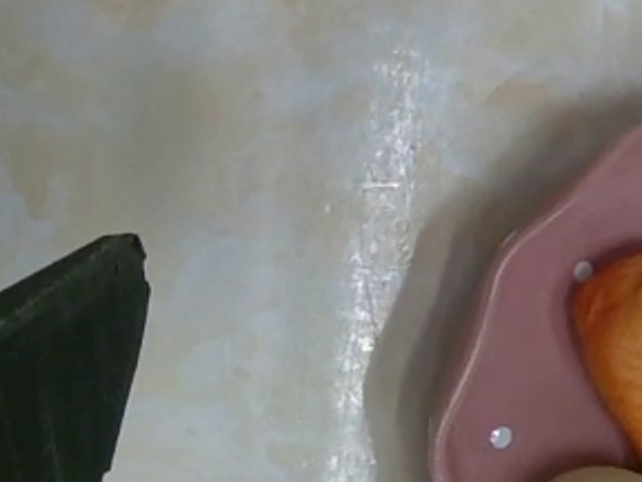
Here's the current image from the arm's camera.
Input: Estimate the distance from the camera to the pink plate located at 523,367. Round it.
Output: It's about 0.27 metres away.
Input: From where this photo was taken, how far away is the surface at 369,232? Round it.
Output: Roughly 0.26 metres.
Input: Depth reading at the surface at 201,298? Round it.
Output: 0.25 metres.
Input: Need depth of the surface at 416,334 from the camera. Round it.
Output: 0.27 metres from the camera.
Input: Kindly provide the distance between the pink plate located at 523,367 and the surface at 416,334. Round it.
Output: ~0.03 metres
